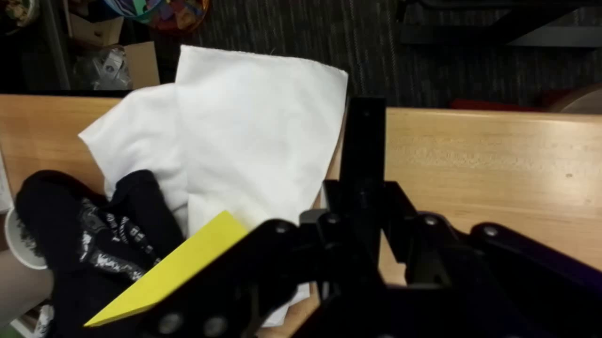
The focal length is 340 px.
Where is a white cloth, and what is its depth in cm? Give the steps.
Position in the image: (236, 113)
Endpoints: (84, 129), (331, 157)
Size in pixels = √((331 − 84)² + (157 − 129)²) = 249 px
Physical size ≈ 26.0 cm
Depth = focal length × physical size / size in pixels = 340 × 26.0 / 249 = 35.5 cm
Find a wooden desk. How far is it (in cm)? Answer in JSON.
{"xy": [499, 160], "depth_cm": 31.3}
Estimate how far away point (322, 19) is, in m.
1.279
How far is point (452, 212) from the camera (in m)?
0.332
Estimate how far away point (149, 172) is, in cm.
36.4
